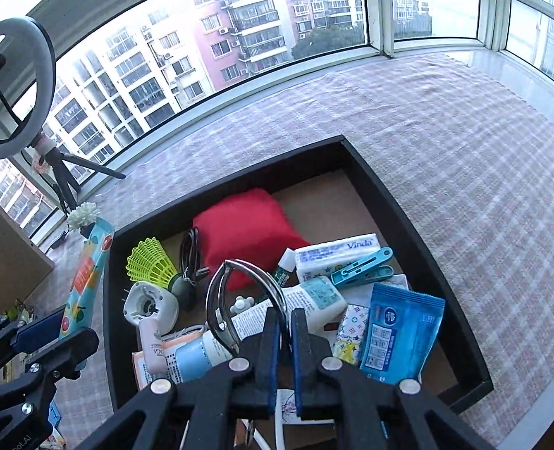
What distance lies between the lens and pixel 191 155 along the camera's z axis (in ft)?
1.417

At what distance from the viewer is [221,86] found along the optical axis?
0.504 meters

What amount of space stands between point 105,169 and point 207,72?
0.290 meters

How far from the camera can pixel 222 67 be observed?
0.472m

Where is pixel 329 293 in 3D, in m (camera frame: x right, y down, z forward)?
(0.040, 0.052, 0.188)

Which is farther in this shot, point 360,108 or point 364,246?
point 360,108

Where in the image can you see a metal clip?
(223,311)

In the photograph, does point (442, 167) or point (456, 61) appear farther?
point (456, 61)

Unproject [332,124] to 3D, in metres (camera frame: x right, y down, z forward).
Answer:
(0.090, -0.169, 0.392)

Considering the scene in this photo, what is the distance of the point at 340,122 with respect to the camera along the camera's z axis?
1.285ft

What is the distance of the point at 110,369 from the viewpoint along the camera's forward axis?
0.198 metres

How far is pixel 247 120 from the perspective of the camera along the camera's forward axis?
453 mm

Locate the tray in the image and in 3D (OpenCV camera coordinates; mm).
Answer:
(402, 238), at (120, 11, 223)

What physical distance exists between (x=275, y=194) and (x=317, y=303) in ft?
0.582

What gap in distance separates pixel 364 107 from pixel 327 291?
36.4 cm

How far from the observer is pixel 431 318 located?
16.2 centimetres

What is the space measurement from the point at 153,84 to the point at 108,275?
0.393m

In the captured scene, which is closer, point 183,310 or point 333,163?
point 183,310

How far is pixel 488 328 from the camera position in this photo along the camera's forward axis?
0.586 ft
